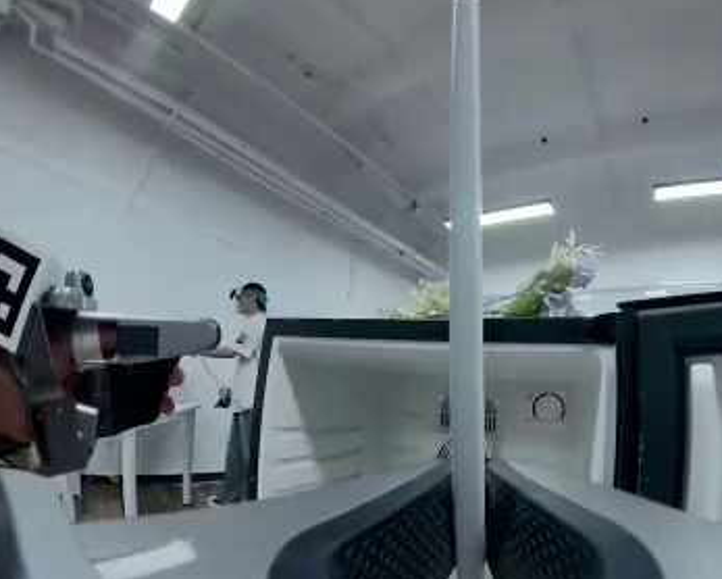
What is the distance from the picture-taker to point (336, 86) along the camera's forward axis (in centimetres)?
326.1

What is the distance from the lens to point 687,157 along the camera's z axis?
2.147 m

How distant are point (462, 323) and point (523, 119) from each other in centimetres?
379.7

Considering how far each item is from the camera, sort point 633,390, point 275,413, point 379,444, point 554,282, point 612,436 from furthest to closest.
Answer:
1. point 379,444
2. point 275,413
3. point 554,282
4. point 612,436
5. point 633,390

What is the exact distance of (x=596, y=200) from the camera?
342.4cm

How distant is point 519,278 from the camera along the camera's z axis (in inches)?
166.88

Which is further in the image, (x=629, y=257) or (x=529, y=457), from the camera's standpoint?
(x=629, y=257)

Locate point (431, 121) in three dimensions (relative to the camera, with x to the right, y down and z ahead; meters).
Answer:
(0.697, -1.938, 3.393)

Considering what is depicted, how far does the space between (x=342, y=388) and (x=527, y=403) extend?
0.917ft

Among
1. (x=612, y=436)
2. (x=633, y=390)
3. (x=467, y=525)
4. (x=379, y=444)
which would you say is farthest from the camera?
(x=379, y=444)

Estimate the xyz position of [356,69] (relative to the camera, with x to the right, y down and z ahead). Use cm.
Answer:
(-18.0, -220.7, 300.0)

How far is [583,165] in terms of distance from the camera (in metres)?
3.004

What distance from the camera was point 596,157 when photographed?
9.245 ft

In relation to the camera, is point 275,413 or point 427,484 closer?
point 427,484

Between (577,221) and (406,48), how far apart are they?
321.7 cm

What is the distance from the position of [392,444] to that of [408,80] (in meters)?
3.443

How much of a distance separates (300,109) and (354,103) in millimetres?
1026

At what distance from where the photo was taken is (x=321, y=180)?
380.5cm

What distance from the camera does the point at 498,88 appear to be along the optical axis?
2.695 meters

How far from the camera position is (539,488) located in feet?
0.220

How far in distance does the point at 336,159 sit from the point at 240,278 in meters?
1.806

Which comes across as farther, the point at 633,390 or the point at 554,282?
the point at 554,282

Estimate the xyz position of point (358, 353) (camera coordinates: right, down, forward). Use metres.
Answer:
(-0.004, 0.072, 0.364)
